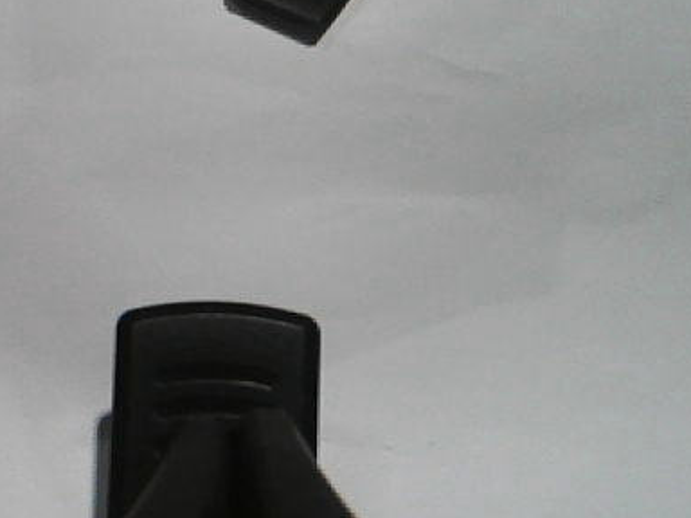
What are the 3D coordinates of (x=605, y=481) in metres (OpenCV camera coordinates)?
(0.060, 0.052, 0.221)

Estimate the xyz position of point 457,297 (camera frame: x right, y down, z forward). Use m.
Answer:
(0.028, 0.010, 0.231)

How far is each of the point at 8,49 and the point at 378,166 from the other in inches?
4.05

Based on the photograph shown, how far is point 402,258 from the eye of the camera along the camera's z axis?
23.3 centimetres

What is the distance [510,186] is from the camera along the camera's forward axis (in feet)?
0.792

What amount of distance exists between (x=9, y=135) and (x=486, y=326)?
0.427ft

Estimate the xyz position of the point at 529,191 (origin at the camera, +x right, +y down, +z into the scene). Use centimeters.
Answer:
(4.8, -1.8, 24.1)

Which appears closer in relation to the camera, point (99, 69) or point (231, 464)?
point (231, 464)

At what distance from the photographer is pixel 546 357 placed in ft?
0.750

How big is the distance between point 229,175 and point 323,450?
0.245ft

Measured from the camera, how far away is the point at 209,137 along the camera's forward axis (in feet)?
0.766

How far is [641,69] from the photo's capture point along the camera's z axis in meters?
0.253

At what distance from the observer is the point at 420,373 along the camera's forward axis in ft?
0.731

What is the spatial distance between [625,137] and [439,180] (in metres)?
0.050

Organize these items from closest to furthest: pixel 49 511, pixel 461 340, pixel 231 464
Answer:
pixel 231 464 → pixel 49 511 → pixel 461 340

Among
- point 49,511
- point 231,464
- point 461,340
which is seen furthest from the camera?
point 461,340

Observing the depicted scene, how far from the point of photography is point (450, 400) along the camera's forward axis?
22.2cm

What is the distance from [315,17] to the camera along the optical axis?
0.558 feet

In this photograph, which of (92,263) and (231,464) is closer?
(231,464)

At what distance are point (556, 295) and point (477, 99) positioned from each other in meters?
0.056

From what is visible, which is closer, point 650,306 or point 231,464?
point 231,464

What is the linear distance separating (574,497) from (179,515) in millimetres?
151

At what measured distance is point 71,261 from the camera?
0.216 meters
